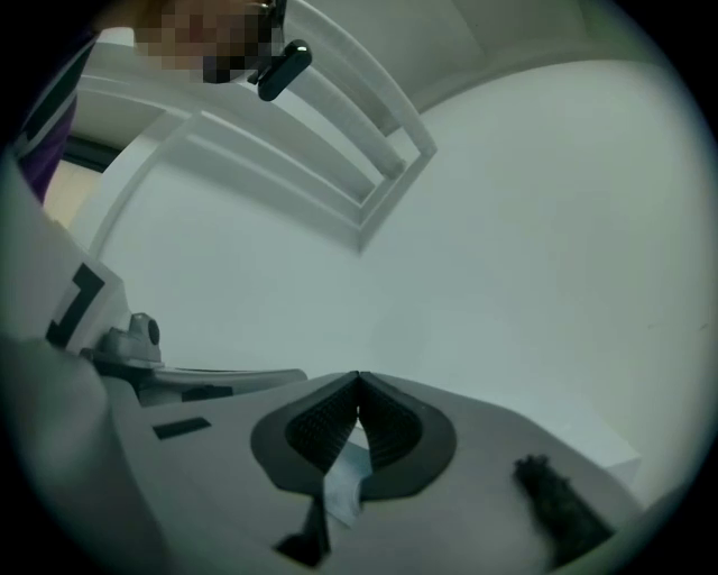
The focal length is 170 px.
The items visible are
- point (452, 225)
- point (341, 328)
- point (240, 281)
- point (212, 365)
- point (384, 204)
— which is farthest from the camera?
point (384, 204)

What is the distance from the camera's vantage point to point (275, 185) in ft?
1.978

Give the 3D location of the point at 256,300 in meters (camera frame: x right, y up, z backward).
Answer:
(-0.333, -0.040, -0.480)

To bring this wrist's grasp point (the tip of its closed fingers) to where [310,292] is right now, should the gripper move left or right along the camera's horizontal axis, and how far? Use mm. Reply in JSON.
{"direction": "left", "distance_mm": 194}

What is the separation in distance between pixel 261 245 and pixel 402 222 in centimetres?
60.0

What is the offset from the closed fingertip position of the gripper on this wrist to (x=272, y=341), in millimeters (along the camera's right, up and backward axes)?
(-279, -119, -380)

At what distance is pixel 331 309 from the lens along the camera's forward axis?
69.0 centimetres

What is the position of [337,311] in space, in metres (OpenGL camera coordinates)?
(-0.108, -0.102, -0.709)

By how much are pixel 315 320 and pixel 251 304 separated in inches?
9.36

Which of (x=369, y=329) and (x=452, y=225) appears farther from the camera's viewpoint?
(x=369, y=329)

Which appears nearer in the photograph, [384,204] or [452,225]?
[452,225]

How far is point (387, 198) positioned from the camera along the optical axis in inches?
33.86

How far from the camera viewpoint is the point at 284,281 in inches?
22.24

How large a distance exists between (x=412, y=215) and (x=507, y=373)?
70.1 cm

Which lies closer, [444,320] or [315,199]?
[444,320]

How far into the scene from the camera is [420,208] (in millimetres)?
700

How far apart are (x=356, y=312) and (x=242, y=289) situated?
1.595 feet

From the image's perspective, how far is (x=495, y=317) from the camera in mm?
423

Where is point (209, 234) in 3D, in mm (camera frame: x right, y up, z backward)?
(-467, 163, -399)

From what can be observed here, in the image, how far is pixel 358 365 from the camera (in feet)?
2.356

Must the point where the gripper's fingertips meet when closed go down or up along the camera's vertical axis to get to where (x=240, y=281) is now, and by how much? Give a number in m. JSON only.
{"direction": "up", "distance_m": 0.072}

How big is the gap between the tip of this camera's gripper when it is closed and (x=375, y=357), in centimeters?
62.4

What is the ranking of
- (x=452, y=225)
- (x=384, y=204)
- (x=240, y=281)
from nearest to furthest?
(x=240, y=281), (x=452, y=225), (x=384, y=204)

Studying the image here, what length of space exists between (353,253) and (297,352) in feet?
1.803

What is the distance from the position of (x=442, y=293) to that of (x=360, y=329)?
0.402 meters

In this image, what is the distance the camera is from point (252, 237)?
507 millimetres

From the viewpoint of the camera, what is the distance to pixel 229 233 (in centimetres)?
44.8
